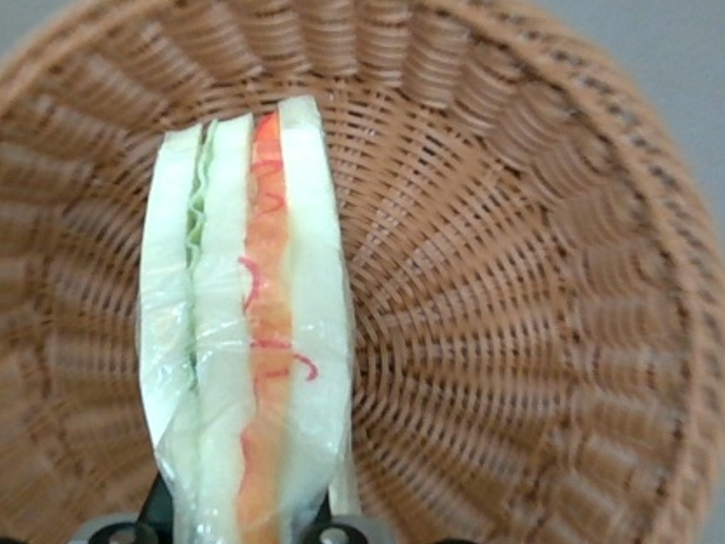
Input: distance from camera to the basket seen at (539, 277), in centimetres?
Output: about 26.8 centimetres
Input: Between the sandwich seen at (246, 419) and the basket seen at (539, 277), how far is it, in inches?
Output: about 6.5 inches
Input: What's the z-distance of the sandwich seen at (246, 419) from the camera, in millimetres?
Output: about 134 millimetres
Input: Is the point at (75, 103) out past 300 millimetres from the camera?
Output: no
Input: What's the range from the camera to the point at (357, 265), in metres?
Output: about 0.266 metres
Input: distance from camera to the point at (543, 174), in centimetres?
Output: about 25.3 centimetres
